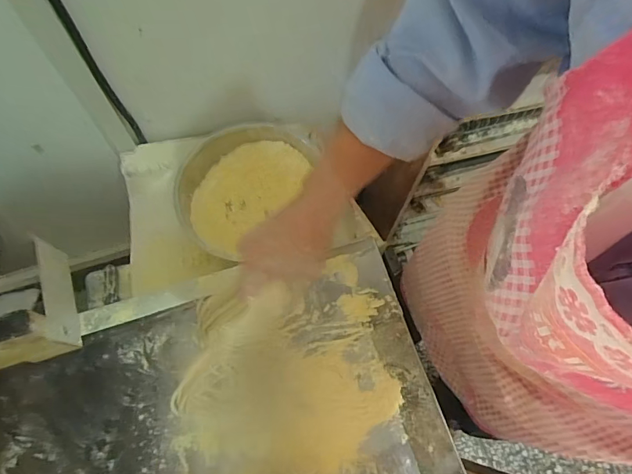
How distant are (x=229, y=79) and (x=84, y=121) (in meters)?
0.25

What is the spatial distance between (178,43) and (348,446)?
649 millimetres

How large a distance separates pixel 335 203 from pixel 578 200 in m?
0.19

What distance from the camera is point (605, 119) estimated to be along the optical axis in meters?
0.20

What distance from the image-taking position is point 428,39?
0.975 feet

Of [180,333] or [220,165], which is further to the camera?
[220,165]

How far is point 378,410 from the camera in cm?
60.2

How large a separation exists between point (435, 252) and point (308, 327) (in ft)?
0.75

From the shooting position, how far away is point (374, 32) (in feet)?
2.50

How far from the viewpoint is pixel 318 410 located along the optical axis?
23.76 inches

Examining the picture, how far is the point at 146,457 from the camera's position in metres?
0.58

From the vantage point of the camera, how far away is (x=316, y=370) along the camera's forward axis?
0.62m

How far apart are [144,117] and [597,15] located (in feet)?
2.20

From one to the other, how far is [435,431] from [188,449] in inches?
13.54

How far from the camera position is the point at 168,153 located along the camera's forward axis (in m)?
0.75

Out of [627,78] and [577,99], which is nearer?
[627,78]

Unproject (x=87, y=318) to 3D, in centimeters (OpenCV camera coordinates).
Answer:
(-32.1, 11.4, 58.2)

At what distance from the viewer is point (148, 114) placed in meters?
0.70

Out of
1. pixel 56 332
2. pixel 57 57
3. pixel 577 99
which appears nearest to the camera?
pixel 577 99

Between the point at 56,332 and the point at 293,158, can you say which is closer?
the point at 56,332

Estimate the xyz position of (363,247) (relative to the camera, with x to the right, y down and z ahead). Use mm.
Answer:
(76, 16, 660)

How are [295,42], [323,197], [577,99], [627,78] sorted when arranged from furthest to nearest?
[295,42], [323,197], [577,99], [627,78]

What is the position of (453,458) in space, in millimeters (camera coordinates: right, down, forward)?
(187, 300, 563)
